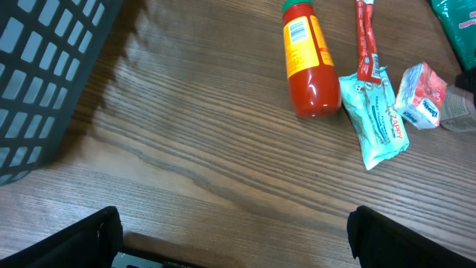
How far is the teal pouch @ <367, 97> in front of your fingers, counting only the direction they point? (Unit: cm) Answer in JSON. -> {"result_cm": 23.2}
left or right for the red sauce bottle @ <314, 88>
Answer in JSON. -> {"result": "right"}
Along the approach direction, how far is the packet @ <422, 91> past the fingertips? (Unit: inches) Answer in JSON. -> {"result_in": 8.9}
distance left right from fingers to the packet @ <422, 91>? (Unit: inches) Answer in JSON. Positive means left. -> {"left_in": -9.2}
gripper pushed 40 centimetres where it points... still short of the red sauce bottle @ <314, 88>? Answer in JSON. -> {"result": false}
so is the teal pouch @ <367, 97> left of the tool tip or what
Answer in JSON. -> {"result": false}
